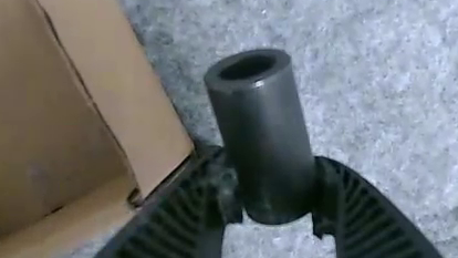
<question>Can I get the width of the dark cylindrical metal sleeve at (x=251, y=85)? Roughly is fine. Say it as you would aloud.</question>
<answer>Eighteen millimetres.</answer>
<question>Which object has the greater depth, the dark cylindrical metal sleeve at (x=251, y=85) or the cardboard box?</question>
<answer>The cardboard box.</answer>
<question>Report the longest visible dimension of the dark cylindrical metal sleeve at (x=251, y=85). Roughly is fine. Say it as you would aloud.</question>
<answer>Thirty-nine millimetres.</answer>
